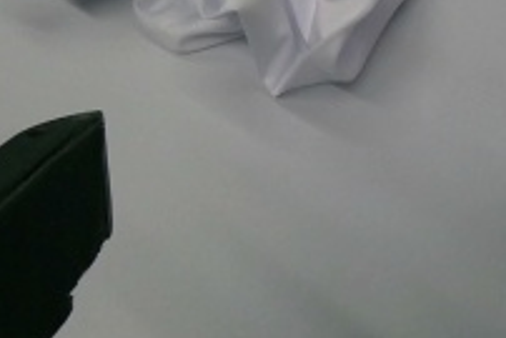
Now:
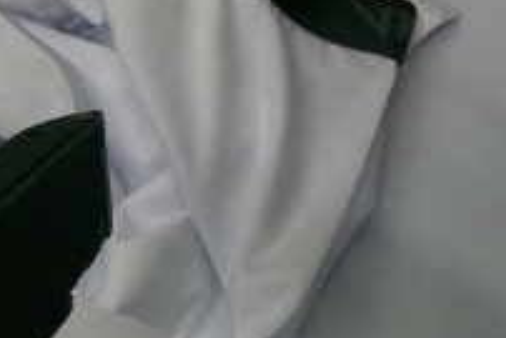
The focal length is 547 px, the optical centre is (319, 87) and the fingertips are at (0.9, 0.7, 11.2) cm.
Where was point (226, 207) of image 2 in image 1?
out of view
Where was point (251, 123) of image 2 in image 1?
out of view
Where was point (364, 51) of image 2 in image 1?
out of view
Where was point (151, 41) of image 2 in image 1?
out of view
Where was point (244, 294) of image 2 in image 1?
[327, 12]
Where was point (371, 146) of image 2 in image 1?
out of view
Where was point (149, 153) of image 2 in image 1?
out of view
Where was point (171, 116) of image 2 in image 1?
out of view
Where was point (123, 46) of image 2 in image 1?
out of view
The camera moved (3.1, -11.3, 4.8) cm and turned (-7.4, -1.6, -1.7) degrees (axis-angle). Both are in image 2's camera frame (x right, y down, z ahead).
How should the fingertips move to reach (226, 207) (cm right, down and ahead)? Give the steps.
In image 1: out of view, so can't triangulate
Estimated depth ≈ 16.7 cm
Right of the camera = (x − centre x) × depth ÷ focal length = (226 − 319) × 16.7 ÷ 547 = -2.8 cm
Down from the camera = (y − centre y) × depth ÷ focal length = (207 − 87) × 16.7 ÷ 547 = 3.7 cm
From the fingertips = (right, down, depth) − fingertips = (-2.8, 3.7, 16.7) − (0.9, 0.7, 11.2) = (-3.7, 3.0, 5.5) cm
Between the fingers? no
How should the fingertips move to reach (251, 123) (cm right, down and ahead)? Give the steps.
In image 1: out of view, so can't triangulate
Estimated depth ≈ 17.4 cm
Right of the camera = (x − centre x) × depth ÷ focal length = (251 − 319) × 17.4 ÷ 547 = -2.2 cm
Down from the camera = (y − centre y) × depth ÷ focal length = (123 − 87) × 17.4 ÷ 547 = 1.1 cm
From the fingertips = (right, down, depth) − fingertips = (-2.2, 1.1, 17.4) − (0.9, 0.7, 11.2) = (-3.1, 0.4, 6.2) cm
Between the fingers? no
